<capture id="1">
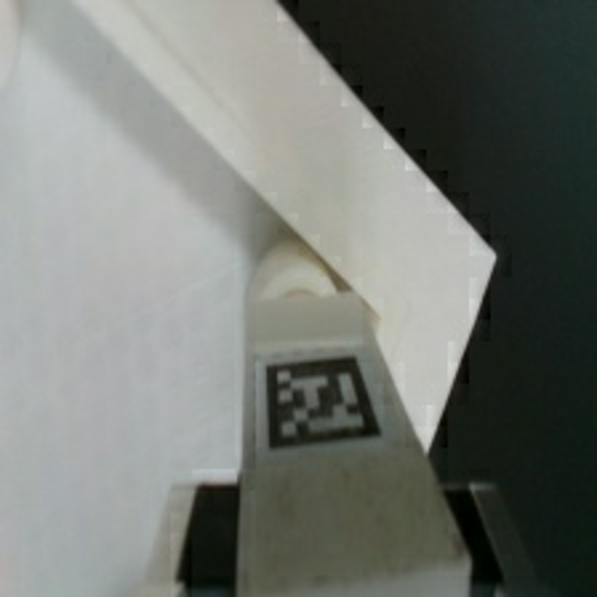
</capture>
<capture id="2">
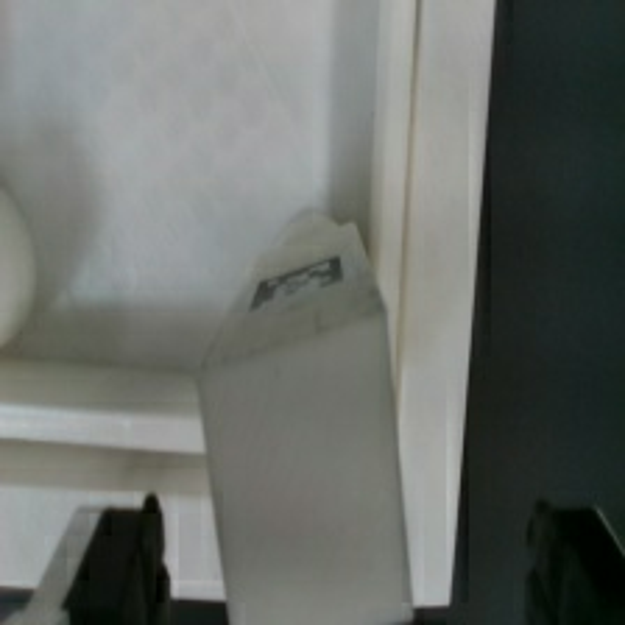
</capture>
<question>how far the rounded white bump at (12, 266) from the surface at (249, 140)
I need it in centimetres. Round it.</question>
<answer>Approximately 8 cm.</answer>
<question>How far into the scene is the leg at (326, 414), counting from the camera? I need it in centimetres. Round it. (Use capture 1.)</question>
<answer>Depth: 7 cm.</answer>
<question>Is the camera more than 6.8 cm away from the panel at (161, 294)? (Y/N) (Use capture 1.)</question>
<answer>Y.</answer>
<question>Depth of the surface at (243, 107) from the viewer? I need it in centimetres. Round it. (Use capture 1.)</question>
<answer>It's 11 cm away.</answer>
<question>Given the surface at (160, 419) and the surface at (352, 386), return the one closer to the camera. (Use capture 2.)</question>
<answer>The closer one is the surface at (352, 386).</answer>
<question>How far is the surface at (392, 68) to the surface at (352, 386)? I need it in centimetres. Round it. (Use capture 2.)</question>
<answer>Looks like 7 cm.</answer>
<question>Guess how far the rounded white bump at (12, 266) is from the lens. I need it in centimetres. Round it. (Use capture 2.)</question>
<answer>About 14 cm from the camera.</answer>
